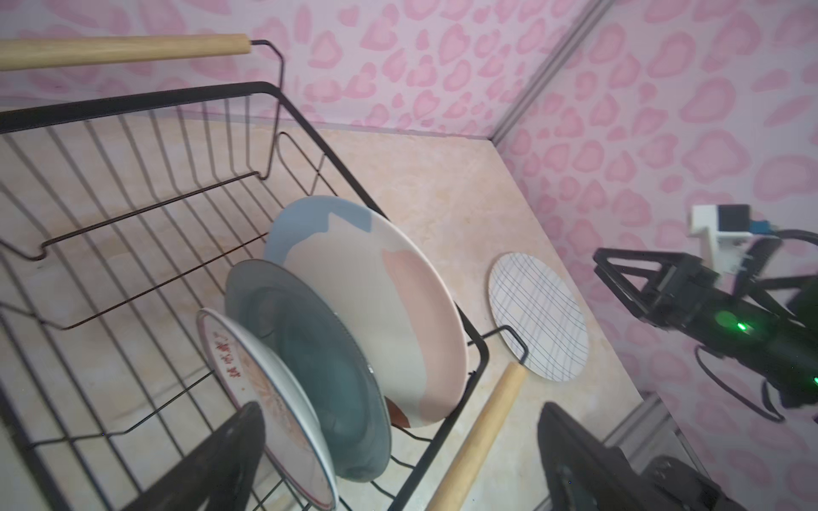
(1) Robot, how far are your fingertips from the grey-blue plate located at (271, 302)? Round it.
Solution: 21 centimetres
(2) Along the viewing direction, how far away is the pastel plate located at (333, 242)? Round it.
Solution: 27 centimetres
(3) The pastel plate located at (333, 242) sits on which side of the fingers, left or right?
Solution: left
